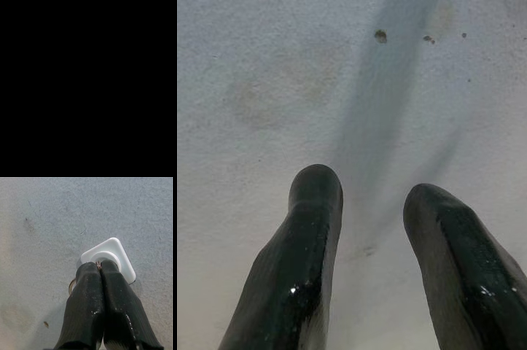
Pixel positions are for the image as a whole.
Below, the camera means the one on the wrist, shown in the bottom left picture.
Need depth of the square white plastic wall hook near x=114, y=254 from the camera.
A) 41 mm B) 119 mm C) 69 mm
B
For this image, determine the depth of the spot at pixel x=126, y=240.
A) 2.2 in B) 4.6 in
B
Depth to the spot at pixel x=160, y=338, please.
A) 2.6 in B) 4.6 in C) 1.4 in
B
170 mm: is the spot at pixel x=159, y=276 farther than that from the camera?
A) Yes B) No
B
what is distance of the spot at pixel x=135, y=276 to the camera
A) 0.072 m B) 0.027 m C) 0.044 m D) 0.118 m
D
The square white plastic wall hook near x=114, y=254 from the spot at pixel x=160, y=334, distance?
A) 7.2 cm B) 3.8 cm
A
